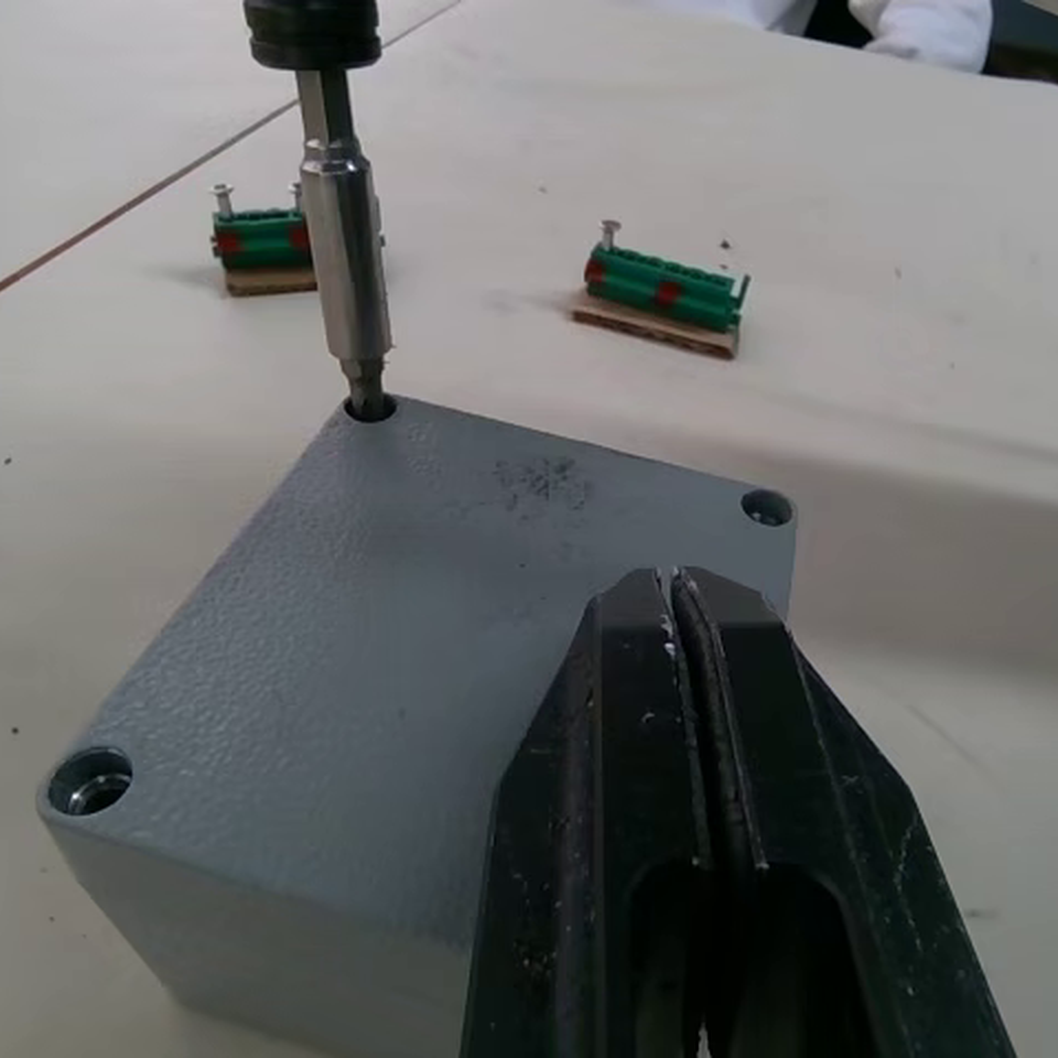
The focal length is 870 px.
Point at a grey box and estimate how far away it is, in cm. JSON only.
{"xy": [283, 776], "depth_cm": 9.0}
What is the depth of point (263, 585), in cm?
10.7
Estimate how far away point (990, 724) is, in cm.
17.4
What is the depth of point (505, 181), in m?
0.32
